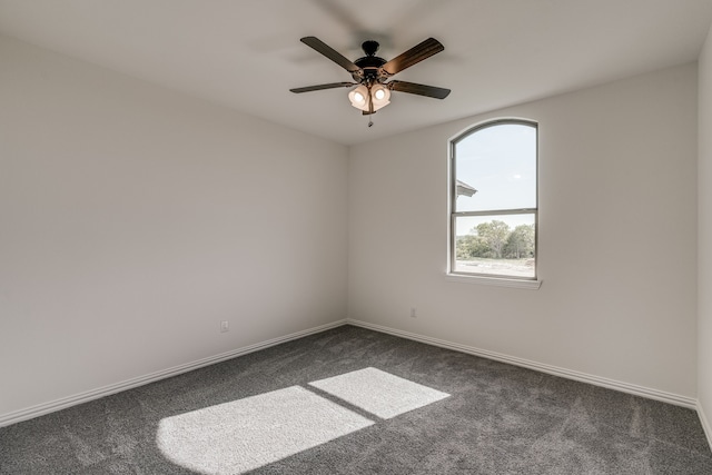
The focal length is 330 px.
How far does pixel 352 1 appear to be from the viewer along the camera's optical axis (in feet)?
6.18

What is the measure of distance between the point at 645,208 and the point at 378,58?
2452 millimetres

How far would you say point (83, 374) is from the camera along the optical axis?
2.53 metres

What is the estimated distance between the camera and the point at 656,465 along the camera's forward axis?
1.85m

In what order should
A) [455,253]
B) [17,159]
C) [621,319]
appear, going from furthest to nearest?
1. [455,253]
2. [621,319]
3. [17,159]

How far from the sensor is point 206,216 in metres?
3.27

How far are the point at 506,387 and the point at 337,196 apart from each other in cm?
308

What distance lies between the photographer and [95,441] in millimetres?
2055

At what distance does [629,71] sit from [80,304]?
15.5ft

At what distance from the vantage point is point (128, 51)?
2.42m

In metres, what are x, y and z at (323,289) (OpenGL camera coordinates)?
(-0.45, -0.72, -4.47)

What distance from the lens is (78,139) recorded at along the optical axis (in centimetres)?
252

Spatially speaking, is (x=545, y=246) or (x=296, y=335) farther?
(x=296, y=335)

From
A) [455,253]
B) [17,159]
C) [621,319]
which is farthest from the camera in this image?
[455,253]

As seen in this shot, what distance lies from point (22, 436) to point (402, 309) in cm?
349

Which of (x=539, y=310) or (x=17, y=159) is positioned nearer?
(x=17, y=159)

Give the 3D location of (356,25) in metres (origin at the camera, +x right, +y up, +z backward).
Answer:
(0.00, 1.36, -2.08)

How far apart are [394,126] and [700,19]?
2.54 meters

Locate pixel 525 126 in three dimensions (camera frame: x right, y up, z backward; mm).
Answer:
(1760, 1154, -3377)

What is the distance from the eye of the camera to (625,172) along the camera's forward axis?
2.73 m

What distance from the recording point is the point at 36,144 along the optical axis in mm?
2350

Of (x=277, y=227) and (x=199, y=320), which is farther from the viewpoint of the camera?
(x=277, y=227)

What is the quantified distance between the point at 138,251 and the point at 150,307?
19.9 inches
